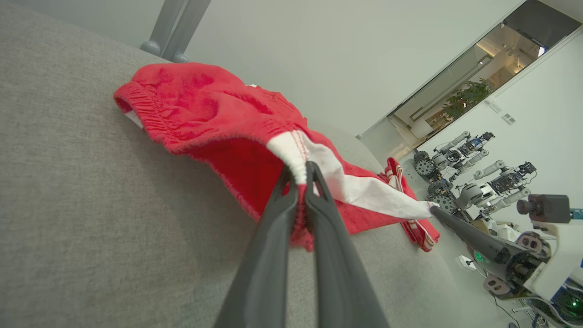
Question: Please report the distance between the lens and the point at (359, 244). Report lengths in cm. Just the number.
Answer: 27.7

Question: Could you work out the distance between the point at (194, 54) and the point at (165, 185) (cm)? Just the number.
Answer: 50.7

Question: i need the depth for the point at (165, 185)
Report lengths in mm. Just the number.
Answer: 160

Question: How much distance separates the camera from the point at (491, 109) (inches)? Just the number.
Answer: 122.6

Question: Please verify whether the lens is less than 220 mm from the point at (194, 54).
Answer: Nope.

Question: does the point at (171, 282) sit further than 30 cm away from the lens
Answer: Nope.

